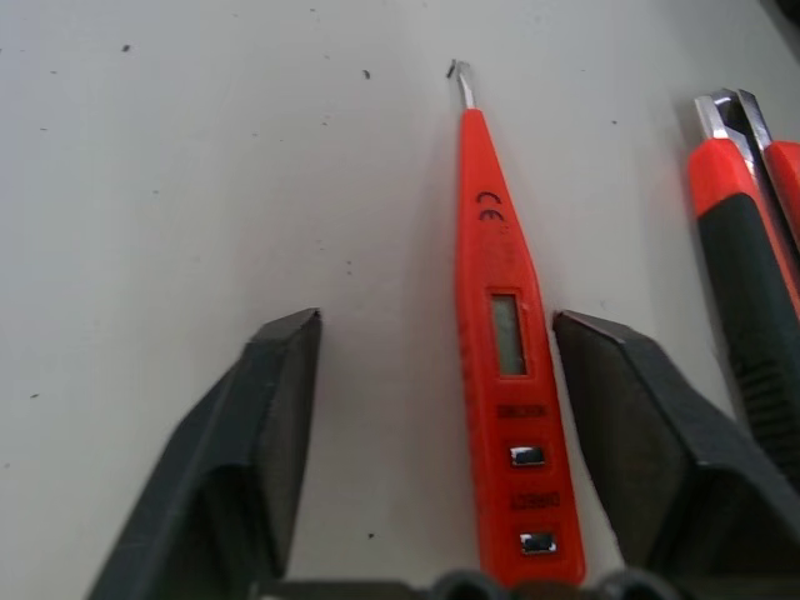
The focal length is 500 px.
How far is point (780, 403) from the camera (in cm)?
9.2
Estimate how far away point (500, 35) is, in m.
0.13
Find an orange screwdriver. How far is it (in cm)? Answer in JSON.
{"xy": [529, 531], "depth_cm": 8.4}
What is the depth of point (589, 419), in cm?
8.9
